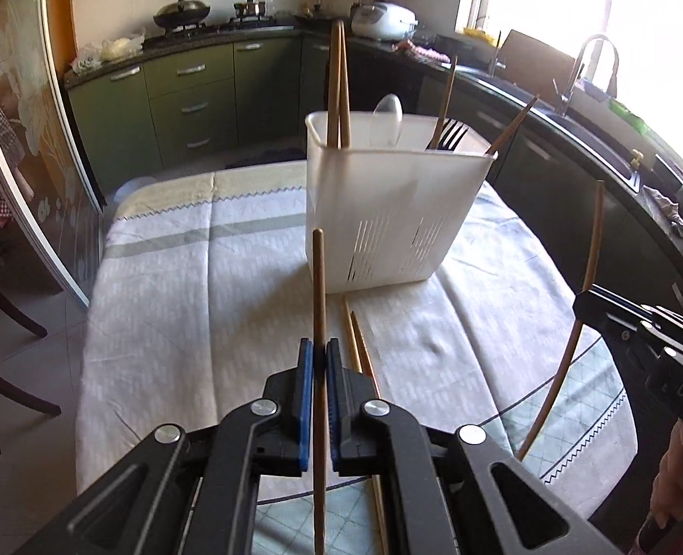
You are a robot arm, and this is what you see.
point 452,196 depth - 0.22 meters
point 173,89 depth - 1.13 meters
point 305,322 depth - 0.28 meters
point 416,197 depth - 0.22 meters
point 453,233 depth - 0.27 meters
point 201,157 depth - 1.55 meters
